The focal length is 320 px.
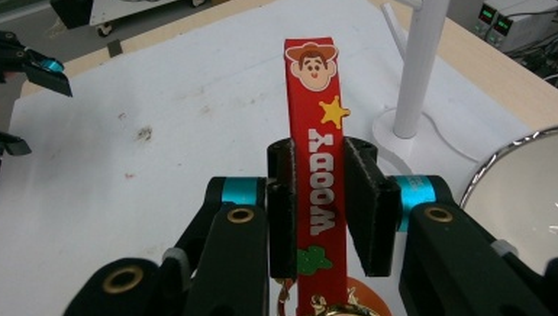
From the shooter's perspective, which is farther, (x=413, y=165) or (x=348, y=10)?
(x=348, y=10)

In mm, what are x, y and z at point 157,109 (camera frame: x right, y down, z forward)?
(-145, -58, 378)

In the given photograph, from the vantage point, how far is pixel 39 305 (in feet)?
0.854

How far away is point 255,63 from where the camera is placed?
0.397 meters

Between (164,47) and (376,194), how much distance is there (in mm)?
460

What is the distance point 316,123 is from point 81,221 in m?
0.288

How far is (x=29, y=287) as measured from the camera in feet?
0.890

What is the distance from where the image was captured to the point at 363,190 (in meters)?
0.083

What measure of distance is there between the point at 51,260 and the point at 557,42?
5.106 feet

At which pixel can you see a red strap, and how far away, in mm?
[313,116], 107 mm

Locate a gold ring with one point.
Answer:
(328, 313)

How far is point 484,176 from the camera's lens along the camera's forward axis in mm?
167

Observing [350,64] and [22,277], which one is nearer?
[22,277]

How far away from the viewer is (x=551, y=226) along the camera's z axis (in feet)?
0.644

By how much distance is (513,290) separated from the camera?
4.8 cm

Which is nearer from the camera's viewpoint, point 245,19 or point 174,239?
point 174,239

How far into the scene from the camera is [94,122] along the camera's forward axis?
1.266 ft

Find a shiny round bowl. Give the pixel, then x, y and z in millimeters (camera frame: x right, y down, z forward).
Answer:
(538, 190), at (158, 20, 187)

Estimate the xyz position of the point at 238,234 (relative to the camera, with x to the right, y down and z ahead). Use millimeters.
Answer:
(-8, 15, 63)

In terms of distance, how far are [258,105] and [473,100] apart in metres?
0.218
